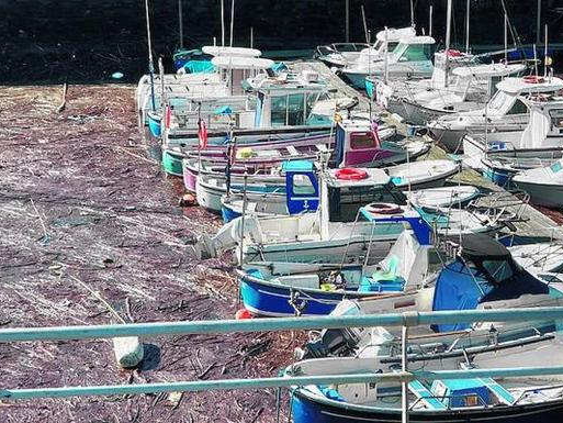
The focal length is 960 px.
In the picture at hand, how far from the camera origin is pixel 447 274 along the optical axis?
11100 mm

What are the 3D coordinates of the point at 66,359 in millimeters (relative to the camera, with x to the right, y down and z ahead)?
(-2803, 1930, 12507)

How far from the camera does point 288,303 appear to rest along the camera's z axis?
12.8 meters

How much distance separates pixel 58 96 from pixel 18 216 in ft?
35.0

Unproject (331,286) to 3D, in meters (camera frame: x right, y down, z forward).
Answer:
(0.69, 1.02, 13.11)

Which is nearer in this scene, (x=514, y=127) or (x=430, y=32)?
(x=514, y=127)

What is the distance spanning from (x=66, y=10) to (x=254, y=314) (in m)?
24.2

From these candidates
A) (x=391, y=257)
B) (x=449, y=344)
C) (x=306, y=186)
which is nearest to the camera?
(x=449, y=344)

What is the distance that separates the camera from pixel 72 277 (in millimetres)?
15322

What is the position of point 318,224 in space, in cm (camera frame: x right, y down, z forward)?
(57, 20, 1464)

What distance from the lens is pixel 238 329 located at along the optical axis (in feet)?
12.6

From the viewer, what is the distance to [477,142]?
65.8 feet

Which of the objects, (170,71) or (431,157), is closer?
(431,157)

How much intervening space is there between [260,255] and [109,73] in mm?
18821

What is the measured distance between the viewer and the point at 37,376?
12.1 m

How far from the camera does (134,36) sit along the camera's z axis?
34121 millimetres

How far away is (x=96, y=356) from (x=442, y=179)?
305 inches

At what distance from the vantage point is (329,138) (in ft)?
63.4

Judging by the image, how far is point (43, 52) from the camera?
32511 mm

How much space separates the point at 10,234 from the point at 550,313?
1458cm

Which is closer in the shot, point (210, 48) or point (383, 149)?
point (383, 149)

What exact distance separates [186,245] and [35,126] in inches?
381

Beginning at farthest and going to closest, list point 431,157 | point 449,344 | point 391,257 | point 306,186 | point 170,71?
point 170,71 → point 431,157 → point 306,186 → point 391,257 → point 449,344
